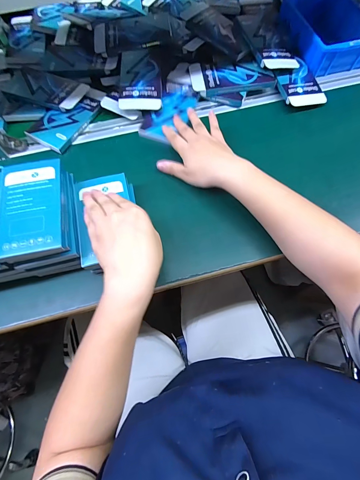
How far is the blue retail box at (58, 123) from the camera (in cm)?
46.1
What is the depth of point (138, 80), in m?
0.461
